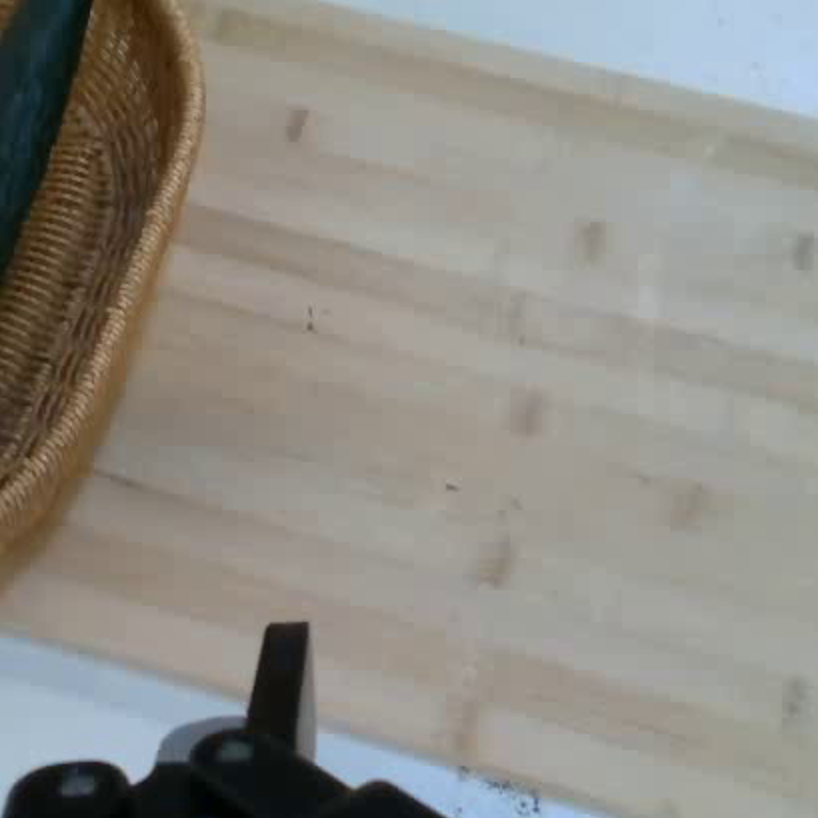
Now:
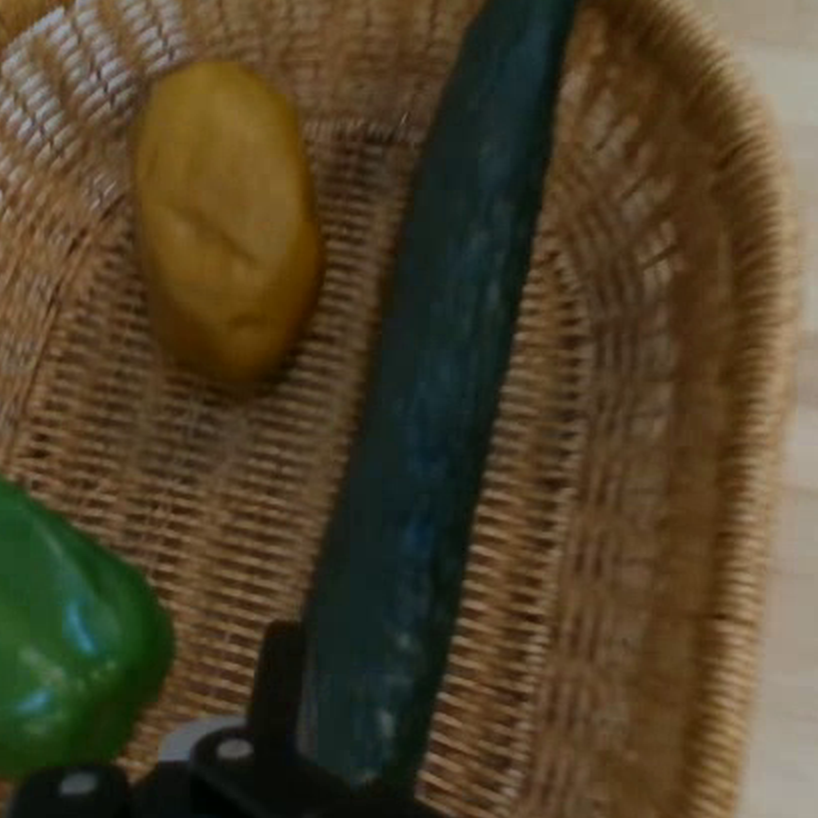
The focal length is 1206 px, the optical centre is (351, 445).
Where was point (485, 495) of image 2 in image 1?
[25, 287]
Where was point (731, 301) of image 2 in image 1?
[169, 161]
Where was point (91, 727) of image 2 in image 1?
out of view
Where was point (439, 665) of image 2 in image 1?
out of view
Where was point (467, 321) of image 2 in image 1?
[5, 149]
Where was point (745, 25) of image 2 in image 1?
[250, 39]
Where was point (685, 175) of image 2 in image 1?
[166, 98]
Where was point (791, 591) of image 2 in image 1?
[211, 362]
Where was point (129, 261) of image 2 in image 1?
out of view
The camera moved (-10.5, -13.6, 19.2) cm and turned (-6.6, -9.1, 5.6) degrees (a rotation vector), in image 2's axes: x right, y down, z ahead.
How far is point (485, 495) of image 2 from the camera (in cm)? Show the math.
Match in image 1: (25, 287)
Lens distortion: small
Without the rotation = (25, 287) rotated by (6.6, 9.1, -5.6) degrees = (199, 173)
Parallax in y = 173 - 495 = -322 px
Pixels from centre = 173 - 445 = -272 px
Depth = (focal length * move down - pixels from centre * move ahead) / parallax = (1206 * (-13.6) - (-272) * 19.2) / (-322) = (-16401.6 - (-5222.4)) / (-322) = -11179.2 / (-322) = 34.7 cm
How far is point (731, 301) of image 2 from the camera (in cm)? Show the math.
Match in image 1: (169, 161)
Lens distortion: small
Without the rotation = (169, 161) rotated by (6.6, 9.1, -5.6) degrees = (325, 25)
Parallax in x = 325 - 731 = -406 px
Pixels from centre = 325 - 351 = -26 px
Depth = (focal length * move right - pixels from centre * move ahead) / parallax = (1206 * (-10.5) - (-26) * 19.2) / (-406) = (-12663 - (-499.2)) / (-406) = -12163.8 / (-406) = 30.0 cm
